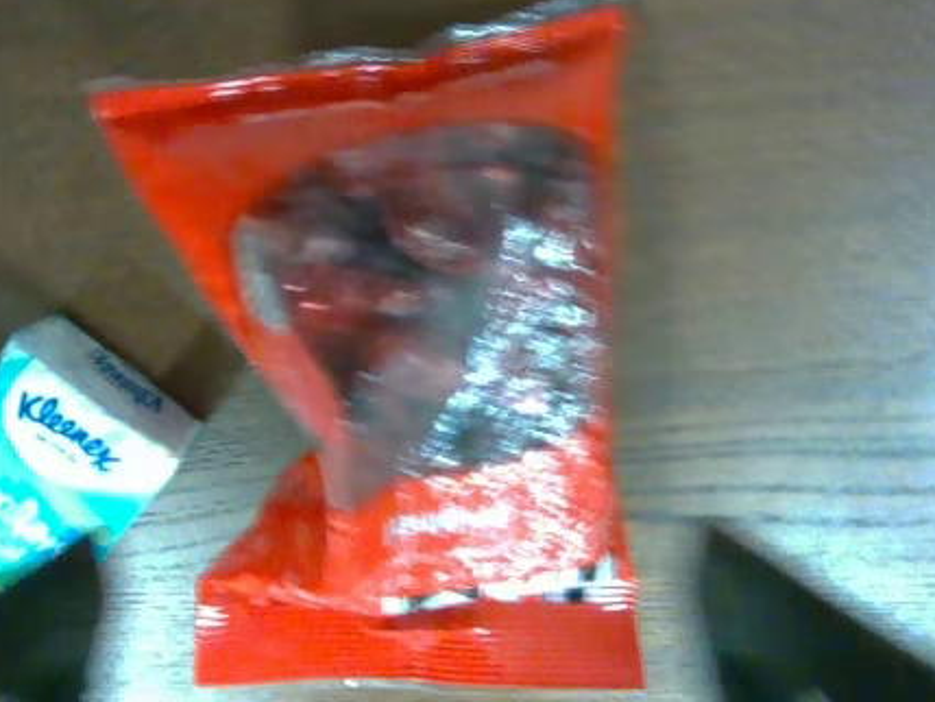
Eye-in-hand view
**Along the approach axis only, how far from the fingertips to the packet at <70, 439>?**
7.6 cm.

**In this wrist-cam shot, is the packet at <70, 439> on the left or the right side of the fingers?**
Left.

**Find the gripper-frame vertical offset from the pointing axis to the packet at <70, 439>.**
Down 3.6 cm.

